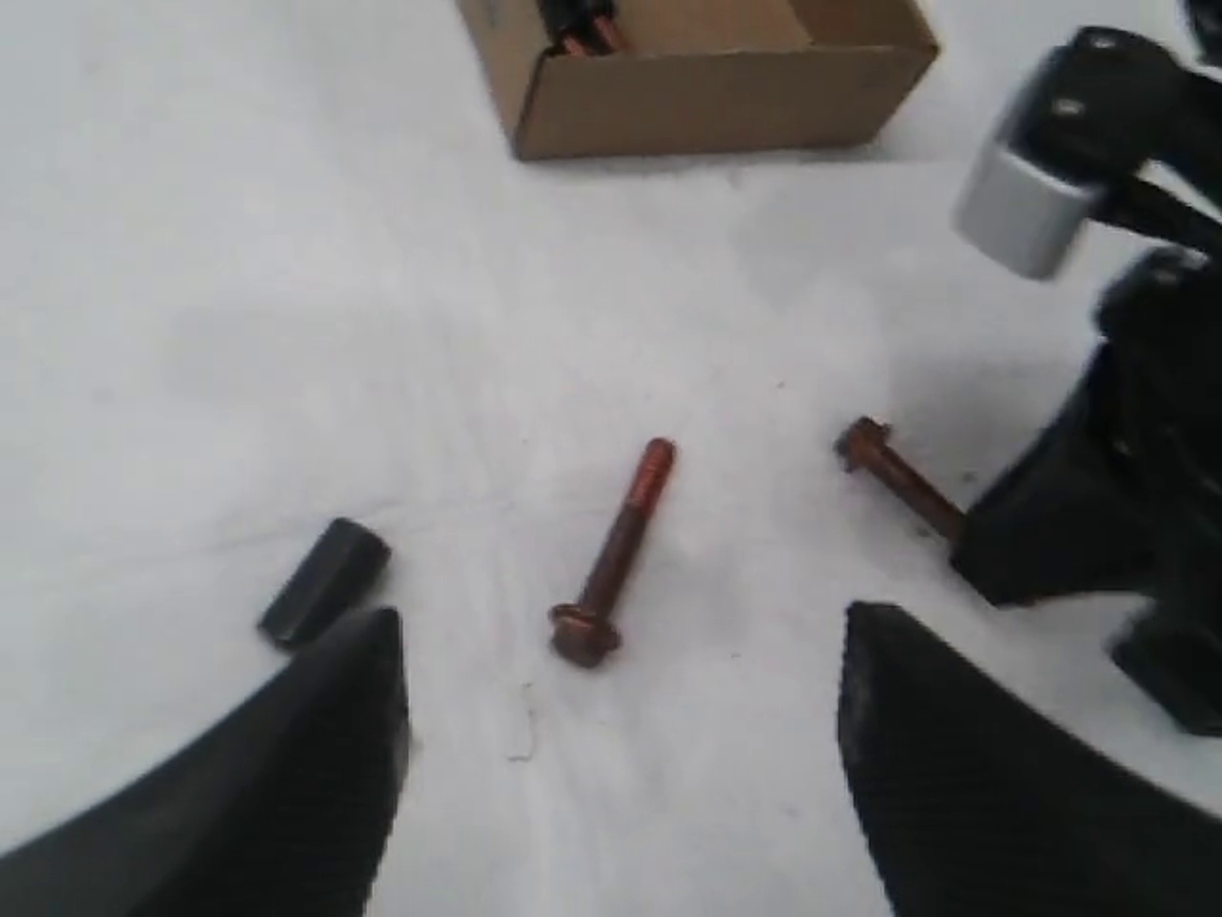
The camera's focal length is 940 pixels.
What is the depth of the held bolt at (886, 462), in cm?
29.2
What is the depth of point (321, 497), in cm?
25.4
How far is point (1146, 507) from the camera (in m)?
0.23
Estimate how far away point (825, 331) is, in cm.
33.4
